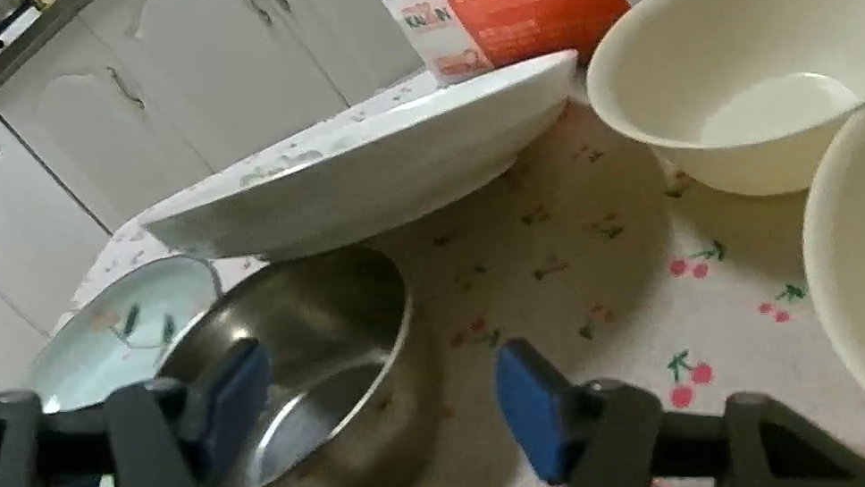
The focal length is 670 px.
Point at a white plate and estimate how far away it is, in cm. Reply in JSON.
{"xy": [386, 163], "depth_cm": 18.2}
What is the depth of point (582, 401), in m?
0.088
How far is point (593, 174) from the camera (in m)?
0.229
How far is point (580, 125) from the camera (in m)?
0.254
